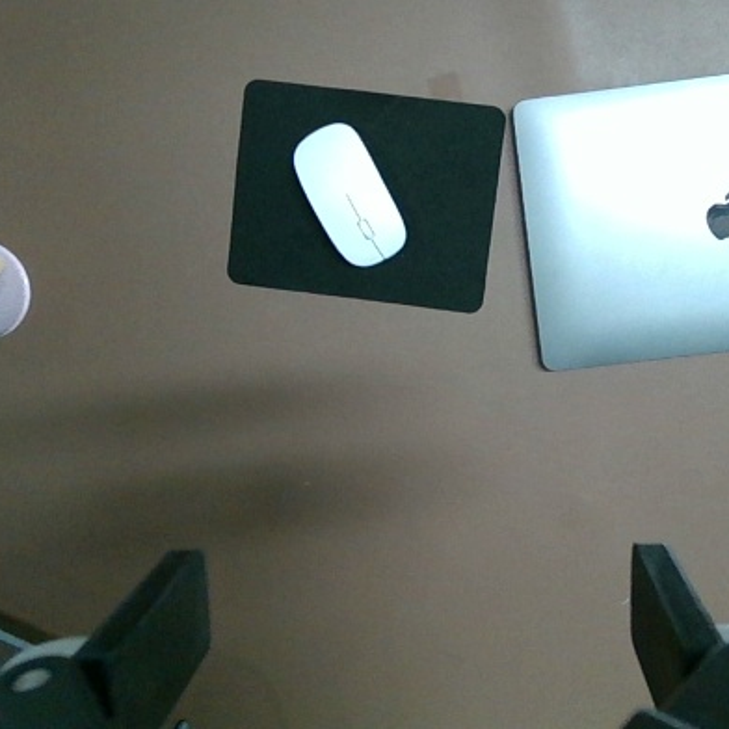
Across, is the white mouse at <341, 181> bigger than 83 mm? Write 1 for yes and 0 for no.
0
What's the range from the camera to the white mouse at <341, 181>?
54.5 cm.
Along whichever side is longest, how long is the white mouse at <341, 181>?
11.2 cm.
